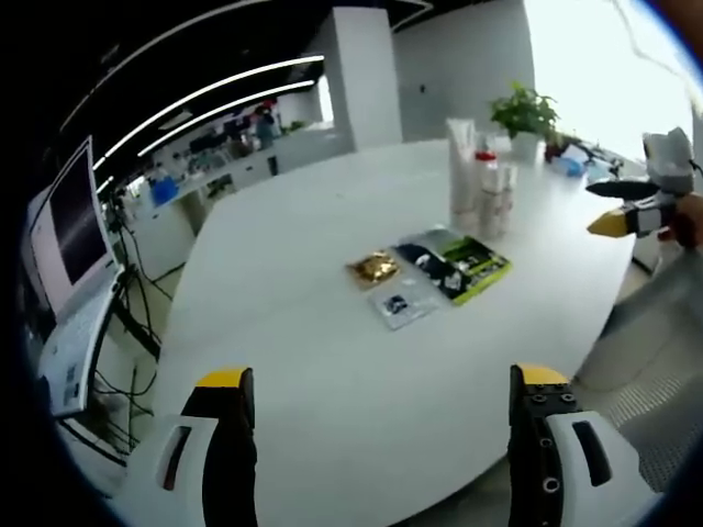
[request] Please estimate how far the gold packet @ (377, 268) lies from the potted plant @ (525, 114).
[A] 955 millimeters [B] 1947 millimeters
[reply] [A] 955 millimeters
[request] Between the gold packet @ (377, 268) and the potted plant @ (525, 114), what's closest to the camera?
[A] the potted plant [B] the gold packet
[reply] [B] the gold packet
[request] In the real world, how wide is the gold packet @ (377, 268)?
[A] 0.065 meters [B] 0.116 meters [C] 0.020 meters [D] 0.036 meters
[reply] [A] 0.065 meters
